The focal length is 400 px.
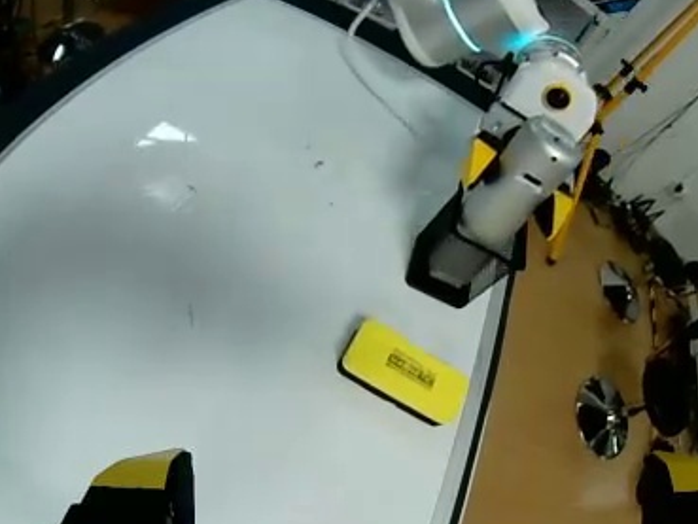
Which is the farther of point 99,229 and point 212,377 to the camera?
point 99,229

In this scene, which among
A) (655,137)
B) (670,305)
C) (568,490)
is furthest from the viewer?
(670,305)

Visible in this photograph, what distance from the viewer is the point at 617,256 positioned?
199.4cm

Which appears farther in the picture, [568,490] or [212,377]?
[568,490]

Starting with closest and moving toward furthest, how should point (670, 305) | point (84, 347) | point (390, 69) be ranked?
point (84, 347), point (390, 69), point (670, 305)

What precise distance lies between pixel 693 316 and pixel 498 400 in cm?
183.6

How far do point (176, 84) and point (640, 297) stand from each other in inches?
96.36

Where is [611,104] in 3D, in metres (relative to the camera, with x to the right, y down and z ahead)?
(1.091, -0.708, 1.347)

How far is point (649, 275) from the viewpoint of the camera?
6.607 feet

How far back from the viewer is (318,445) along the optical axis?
0.964 ft

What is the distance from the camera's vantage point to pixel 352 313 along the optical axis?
36.4 centimetres

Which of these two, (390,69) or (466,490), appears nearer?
(466,490)

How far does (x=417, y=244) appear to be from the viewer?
0.42 meters

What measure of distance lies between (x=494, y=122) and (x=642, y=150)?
246.6 centimetres

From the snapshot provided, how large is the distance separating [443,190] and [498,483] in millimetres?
1072

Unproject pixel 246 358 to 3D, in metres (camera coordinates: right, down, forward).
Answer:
(-0.085, 0.077, 0.312)

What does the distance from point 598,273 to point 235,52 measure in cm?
202.6

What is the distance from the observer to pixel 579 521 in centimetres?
107.8

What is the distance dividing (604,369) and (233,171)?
1780 mm

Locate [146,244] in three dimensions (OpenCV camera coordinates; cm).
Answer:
(-18.5, -1.8, 33.0)

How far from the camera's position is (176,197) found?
363 millimetres

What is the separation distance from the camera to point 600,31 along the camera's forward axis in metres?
1.38

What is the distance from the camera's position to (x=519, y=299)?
152.6 centimetres
